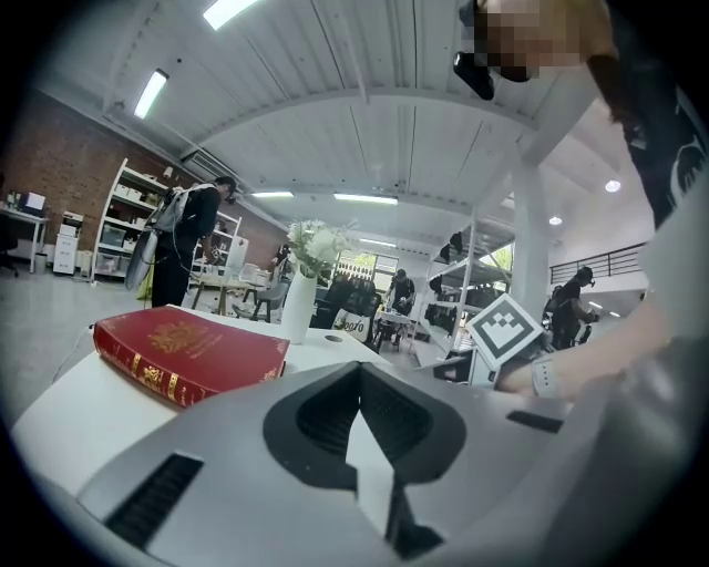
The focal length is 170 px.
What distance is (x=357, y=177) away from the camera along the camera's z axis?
9.148ft

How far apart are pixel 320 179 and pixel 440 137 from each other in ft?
7.742

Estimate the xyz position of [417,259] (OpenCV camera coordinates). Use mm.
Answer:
(1707, -669, 4632)

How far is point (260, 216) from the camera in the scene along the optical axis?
413.8 cm

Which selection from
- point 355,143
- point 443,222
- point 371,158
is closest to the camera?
point 355,143

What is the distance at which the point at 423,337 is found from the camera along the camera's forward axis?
398.7 centimetres

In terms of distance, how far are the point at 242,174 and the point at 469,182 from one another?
4.587m

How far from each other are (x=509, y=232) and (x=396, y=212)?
104.36 inches

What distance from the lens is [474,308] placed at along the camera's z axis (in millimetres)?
1369

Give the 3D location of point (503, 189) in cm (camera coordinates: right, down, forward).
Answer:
(189.4, -121.2, 159.5)

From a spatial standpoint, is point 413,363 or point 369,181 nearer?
point 413,363

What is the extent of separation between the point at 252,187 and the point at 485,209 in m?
5.154

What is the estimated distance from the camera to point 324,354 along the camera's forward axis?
386mm

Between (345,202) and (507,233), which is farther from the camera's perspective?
(345,202)

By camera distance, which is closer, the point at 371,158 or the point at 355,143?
the point at 355,143

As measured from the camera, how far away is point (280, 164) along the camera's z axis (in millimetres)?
2667

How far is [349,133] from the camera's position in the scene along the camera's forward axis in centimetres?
180.5

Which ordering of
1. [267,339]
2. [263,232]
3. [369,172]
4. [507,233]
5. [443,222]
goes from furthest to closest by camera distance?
[263,232], [443,222], [369,172], [507,233], [267,339]

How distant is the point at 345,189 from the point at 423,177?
63.02 inches

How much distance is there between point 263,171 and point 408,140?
2972 mm

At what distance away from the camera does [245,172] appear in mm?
2932

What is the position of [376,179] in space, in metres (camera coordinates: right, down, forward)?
(0.334, -1.868, 2.742)

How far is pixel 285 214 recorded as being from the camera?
4852mm
